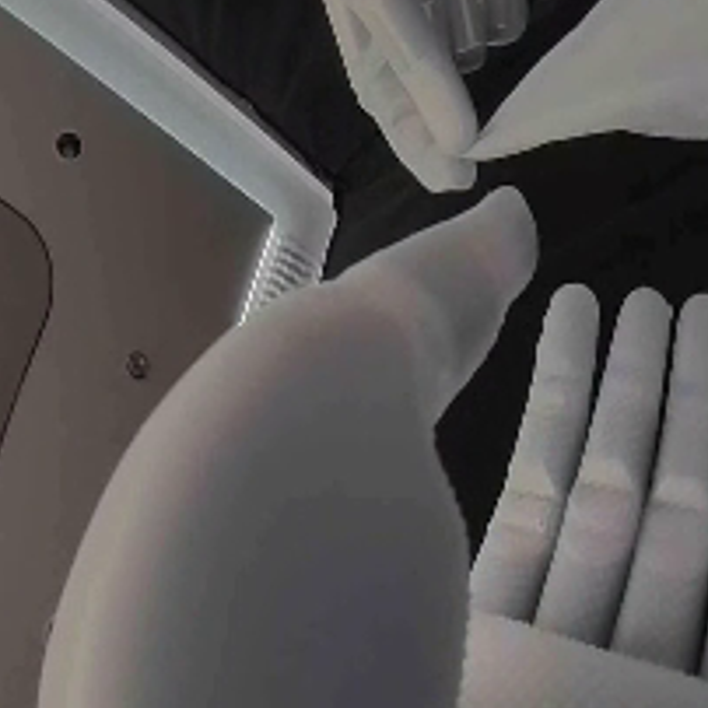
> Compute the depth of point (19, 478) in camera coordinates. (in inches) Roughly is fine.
It's 41 inches away.
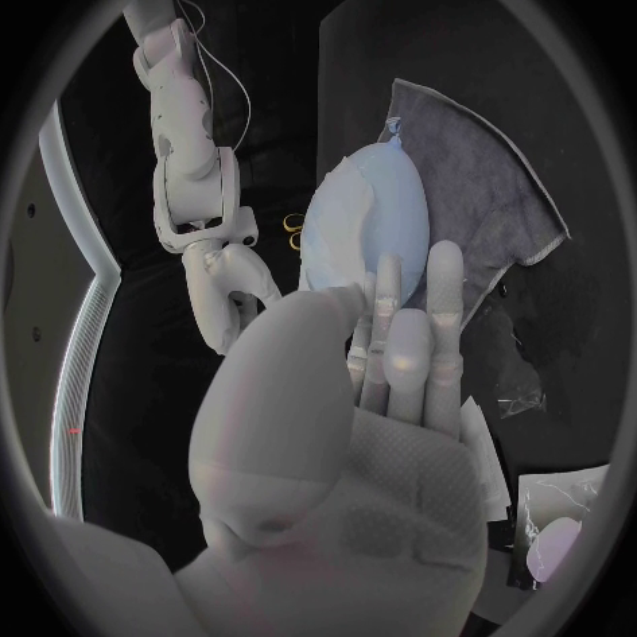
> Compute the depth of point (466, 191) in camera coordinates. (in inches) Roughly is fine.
It's 5 inches away.
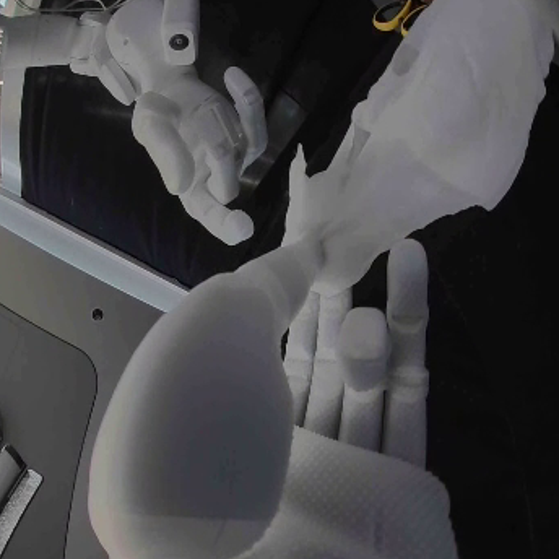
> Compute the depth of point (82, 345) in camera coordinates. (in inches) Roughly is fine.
It's 35 inches away.
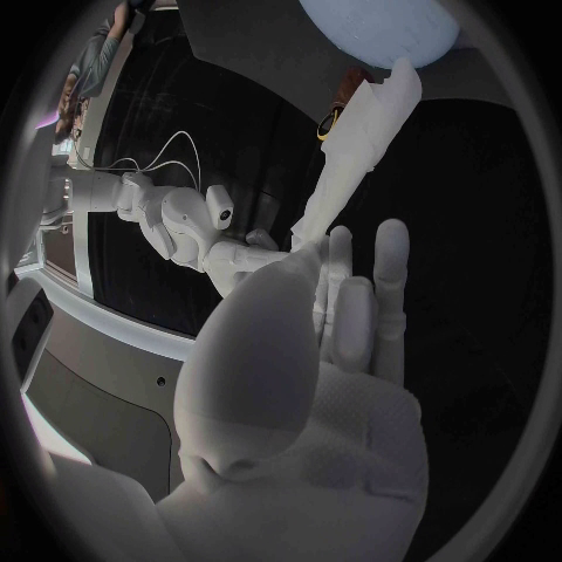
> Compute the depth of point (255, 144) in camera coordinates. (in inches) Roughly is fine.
It's 35 inches away.
